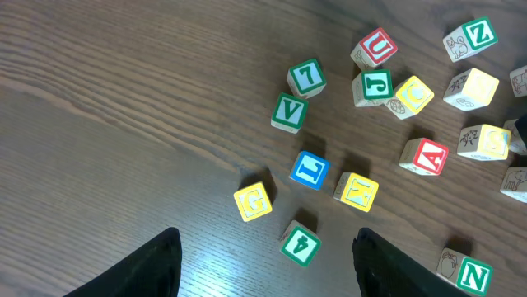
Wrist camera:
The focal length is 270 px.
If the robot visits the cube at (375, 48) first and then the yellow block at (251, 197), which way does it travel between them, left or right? left
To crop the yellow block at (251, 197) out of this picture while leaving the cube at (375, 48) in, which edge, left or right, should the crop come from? left
